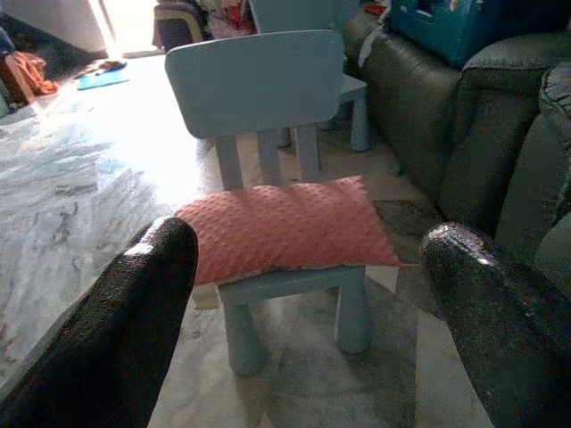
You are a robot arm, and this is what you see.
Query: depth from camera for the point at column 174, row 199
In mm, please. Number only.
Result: 1429
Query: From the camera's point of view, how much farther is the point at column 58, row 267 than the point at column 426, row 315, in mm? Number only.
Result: 242
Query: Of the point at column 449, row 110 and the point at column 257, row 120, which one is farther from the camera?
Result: point at column 449, row 110
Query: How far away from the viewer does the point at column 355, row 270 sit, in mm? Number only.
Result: 702
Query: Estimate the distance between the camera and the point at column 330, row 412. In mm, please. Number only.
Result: 794
